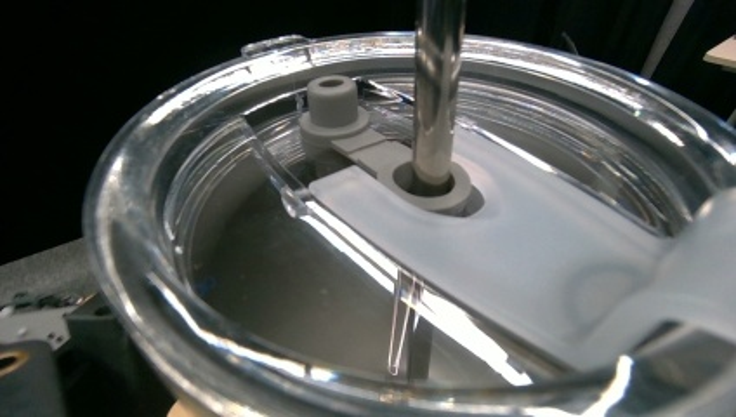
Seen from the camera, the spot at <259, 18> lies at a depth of 1.3 meters.
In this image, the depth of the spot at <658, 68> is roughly 1.7 meters.
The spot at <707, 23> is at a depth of 1.5 meters.
